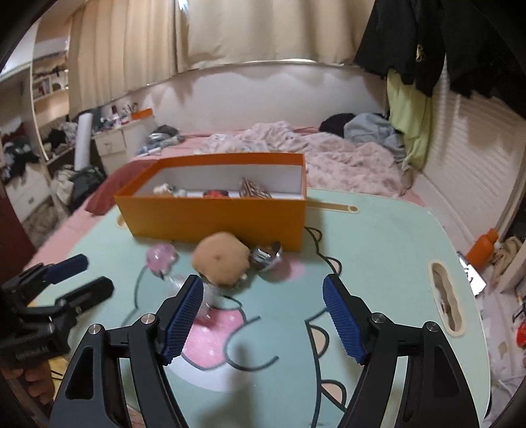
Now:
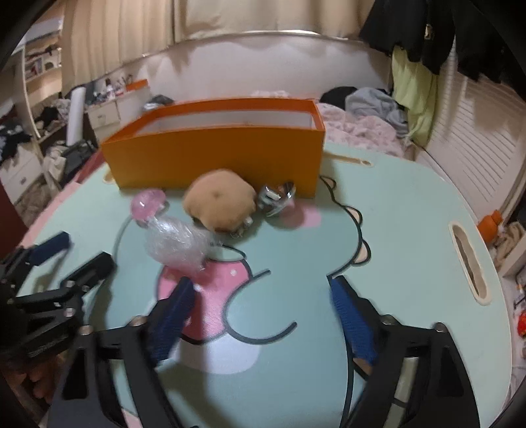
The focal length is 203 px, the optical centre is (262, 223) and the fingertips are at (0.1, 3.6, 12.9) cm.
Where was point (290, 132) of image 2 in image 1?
[278, 203]
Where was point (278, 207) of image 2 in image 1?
[268, 264]
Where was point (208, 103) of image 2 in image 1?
[209, 157]
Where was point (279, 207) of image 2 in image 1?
[269, 264]
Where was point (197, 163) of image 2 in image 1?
[200, 223]
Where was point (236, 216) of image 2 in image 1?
[233, 275]
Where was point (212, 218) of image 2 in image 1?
[215, 275]
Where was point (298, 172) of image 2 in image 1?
[285, 234]
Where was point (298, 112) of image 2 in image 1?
[290, 166]
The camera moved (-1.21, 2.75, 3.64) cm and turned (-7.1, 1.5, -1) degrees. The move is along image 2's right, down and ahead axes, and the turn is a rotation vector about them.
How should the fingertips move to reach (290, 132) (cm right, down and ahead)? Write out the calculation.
Match in image 1: (278, 203)
Lens distortion: too large to triangulate
Estimated depth ≈ 13.8 cm
Right of the camera ≈ 2.0 cm
Down from the camera ≈ -6.7 cm
Offset = (right, down, depth) − fingertips = (2.0, -6.7, 13.8) − (0.1, 3.6, 12.9) = (1.9, -10.3, 0.9) cm
Is that point where the fingertips would close? no
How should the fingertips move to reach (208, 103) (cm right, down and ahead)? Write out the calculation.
Match in image 1: (209, 157)
Lens distortion: too large to triangulate
Estimated depth ≈ 23.8 cm
Right of the camera ≈ -7.5 cm
Down from the camera ≈ -16.6 cm
Offset = (right, down, depth) − fingertips = (-7.5, -16.6, 23.8) − (0.1, 3.6, 12.9) = (-7.6, -20.2, 10.9) cm
Is that point where the fingertips would close? no
